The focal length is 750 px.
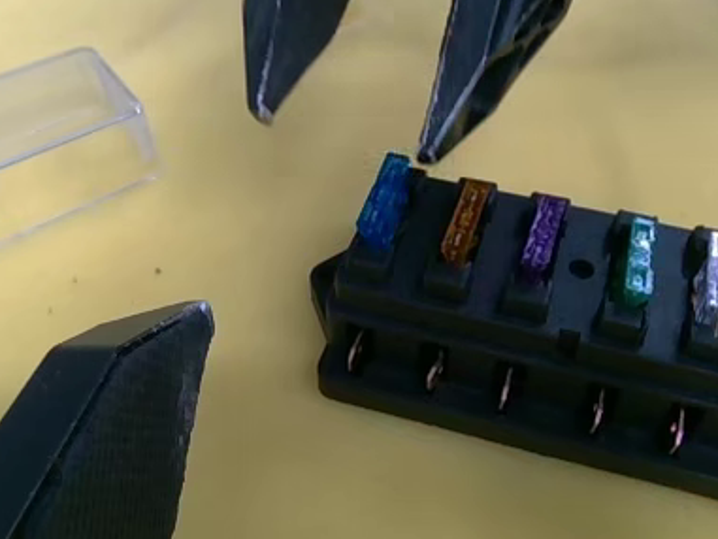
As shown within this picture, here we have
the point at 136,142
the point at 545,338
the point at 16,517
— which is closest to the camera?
the point at 16,517

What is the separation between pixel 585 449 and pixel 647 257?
3.9 centimetres

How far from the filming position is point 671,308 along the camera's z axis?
142mm

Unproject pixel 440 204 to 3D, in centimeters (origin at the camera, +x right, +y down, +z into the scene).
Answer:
(1.8, -1.4, 16.0)

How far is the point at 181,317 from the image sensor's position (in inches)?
3.69

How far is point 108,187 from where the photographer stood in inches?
7.60

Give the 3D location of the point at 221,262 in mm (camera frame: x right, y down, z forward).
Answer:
(-32, -1, 178)

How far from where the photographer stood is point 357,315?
148 millimetres

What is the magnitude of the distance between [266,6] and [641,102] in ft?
0.41

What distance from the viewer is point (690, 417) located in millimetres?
139

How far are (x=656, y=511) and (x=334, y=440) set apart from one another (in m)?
0.06

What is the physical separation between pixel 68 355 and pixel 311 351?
92 millimetres

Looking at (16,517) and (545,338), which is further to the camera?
(545,338)

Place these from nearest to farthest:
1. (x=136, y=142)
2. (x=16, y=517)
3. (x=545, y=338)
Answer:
(x=16, y=517) < (x=545, y=338) < (x=136, y=142)

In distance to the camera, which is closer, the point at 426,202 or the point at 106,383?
the point at 106,383

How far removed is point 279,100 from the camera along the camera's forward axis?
156 millimetres

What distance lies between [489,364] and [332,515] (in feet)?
0.14

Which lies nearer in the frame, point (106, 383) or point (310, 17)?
point (106, 383)

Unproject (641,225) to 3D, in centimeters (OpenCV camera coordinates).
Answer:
(5.7, -0.9, 14.7)

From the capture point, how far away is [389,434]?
0.504ft

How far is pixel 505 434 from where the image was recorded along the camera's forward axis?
0.488 feet

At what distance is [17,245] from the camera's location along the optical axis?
18.2 centimetres
